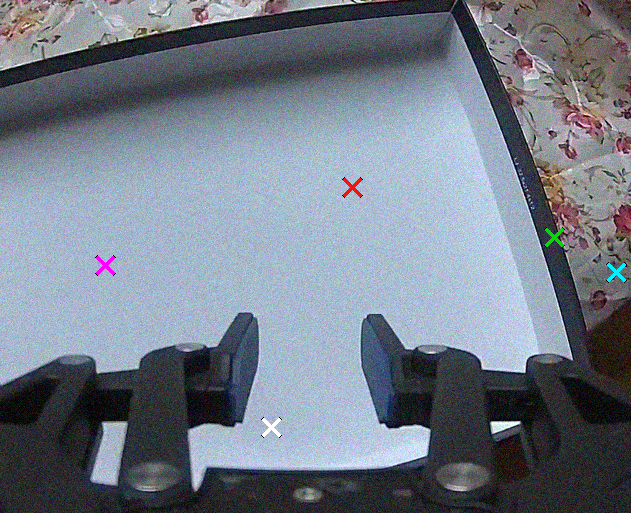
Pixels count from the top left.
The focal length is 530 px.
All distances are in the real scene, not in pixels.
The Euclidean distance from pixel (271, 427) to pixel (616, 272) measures 8.4 inches.
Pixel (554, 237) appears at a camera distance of 8.8 inches.
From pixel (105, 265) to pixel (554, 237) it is 8.3 inches.
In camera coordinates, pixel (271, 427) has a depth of 9.1 inches.
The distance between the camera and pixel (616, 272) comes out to 10.9 inches.
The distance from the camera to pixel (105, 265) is 9.5 inches.
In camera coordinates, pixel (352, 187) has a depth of 10.3 inches.
